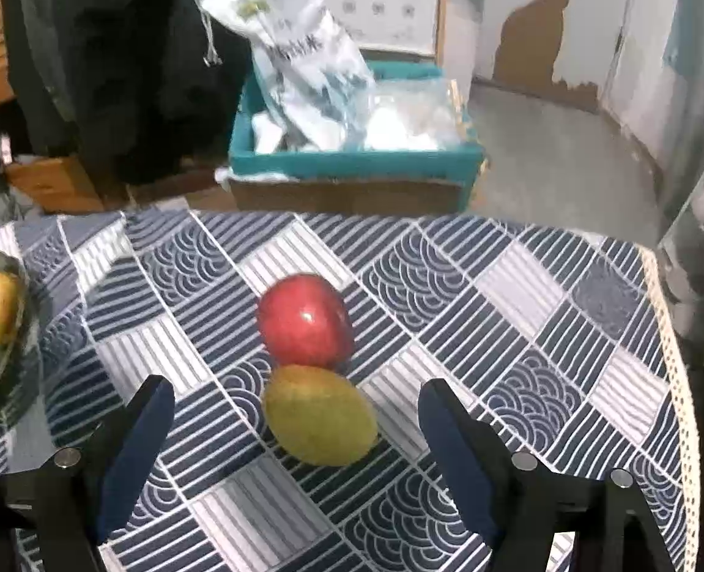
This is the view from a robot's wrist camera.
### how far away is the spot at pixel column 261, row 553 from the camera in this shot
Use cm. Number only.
20.0

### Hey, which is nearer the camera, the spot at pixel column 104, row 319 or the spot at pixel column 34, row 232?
spot at pixel column 104, row 319

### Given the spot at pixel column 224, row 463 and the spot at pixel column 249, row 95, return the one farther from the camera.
spot at pixel column 249, row 95

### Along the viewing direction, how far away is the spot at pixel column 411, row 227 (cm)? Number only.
33.2

